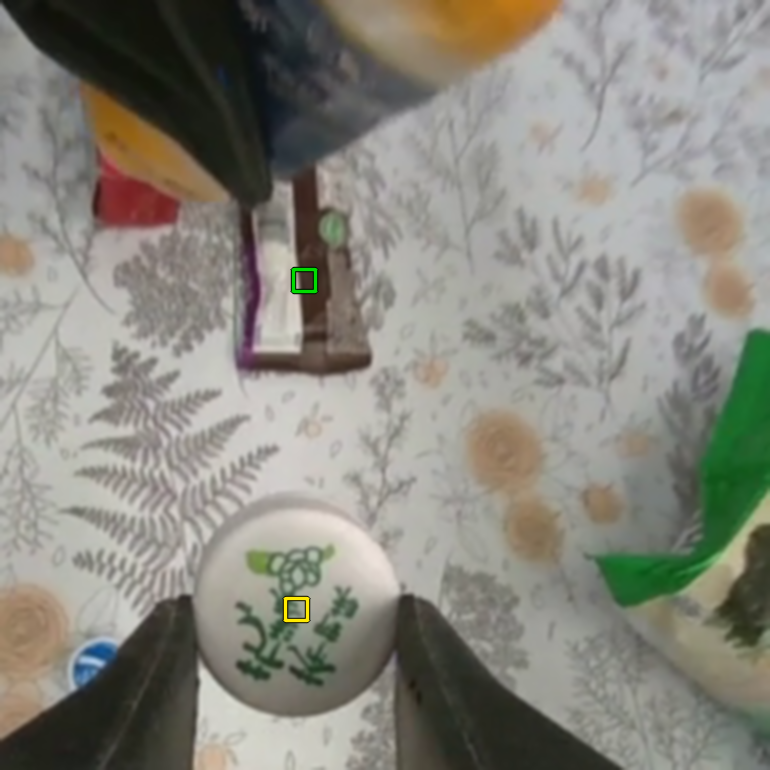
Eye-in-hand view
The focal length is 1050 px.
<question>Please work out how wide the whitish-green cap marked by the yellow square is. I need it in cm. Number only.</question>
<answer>2.8</answer>
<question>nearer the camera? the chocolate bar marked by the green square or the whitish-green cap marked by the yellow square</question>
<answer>whitish-green cap</answer>
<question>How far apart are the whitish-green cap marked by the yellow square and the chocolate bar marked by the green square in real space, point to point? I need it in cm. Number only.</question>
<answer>36.2</answer>
